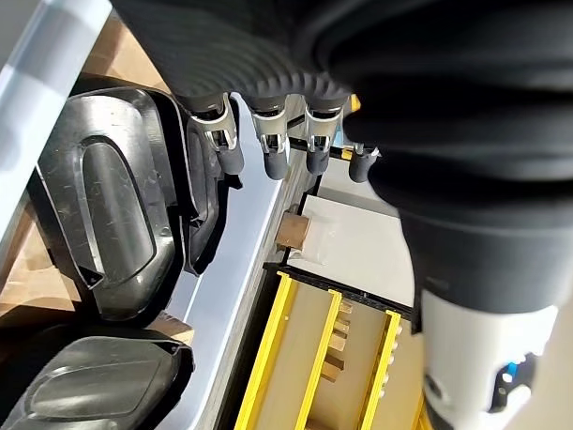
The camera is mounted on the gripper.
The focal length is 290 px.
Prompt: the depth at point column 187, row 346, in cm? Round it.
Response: 38cm

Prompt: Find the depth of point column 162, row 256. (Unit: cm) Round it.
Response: 36cm

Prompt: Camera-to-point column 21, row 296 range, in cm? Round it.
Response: 23cm

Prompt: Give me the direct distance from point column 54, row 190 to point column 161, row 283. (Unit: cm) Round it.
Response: 18cm

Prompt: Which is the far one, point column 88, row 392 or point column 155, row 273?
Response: Point column 155, row 273

